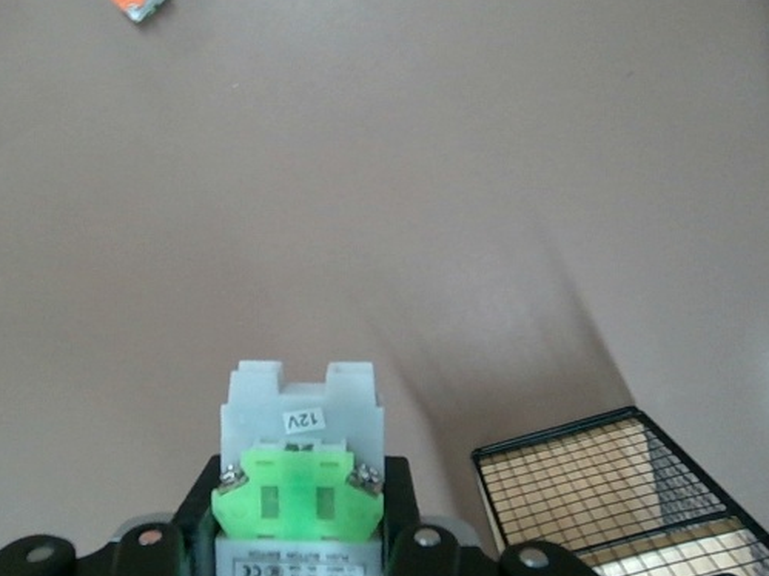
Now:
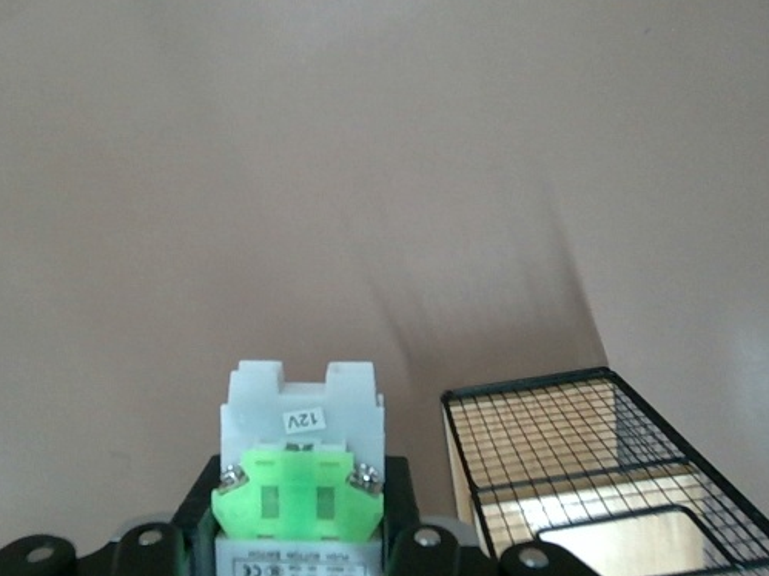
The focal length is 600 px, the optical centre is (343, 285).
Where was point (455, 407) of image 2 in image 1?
[486, 467]
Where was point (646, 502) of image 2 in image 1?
[693, 571]
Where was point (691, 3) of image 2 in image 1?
[671, 41]
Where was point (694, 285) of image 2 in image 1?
[712, 315]
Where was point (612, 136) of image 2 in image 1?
[609, 181]
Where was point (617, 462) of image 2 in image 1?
[657, 523]
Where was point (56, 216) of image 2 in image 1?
[68, 329]
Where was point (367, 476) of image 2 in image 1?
moved
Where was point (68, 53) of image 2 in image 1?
[59, 173]
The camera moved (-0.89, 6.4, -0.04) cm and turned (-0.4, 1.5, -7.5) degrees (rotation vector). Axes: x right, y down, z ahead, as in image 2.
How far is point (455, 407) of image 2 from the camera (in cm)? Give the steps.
Match in image 1: (486, 467)
Lens distortion: small
With the camera's turn undone = (486, 467) rotated by (0.4, -1.5, 7.5) degrees = (445, 477)
Disparity in y = 477 - 407 = 70 px
Pixels from centre = 477 - 285 = 192 px
Depth = (focal length * move down - pixels from centre * move ahead) / disparity = (600 * 6.4 - 192 * (-0.04)) / 70 = (3840 - (-7.68)) / 70 = 3847.68 / 70 = 55.0 cm
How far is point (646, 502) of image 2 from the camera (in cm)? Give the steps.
Match in image 1: (693, 571)
Lens distortion: small
With the camera's turn undone = (693, 571) rotated by (0.4, -1.5, 7.5) degrees = (632, 603)
Disparity in y = 603 - 502 = 101 px
Pixels from centre = 603 - 285 = 318 px
Depth = (focal length * move down - pixels from centre * move ahead) / disparity = (600 * 6.4 - 318 * (-0.04)) / 101 = (3840 - (-12.72)) / 101 = 3852.72 / 101 = 38.1 cm
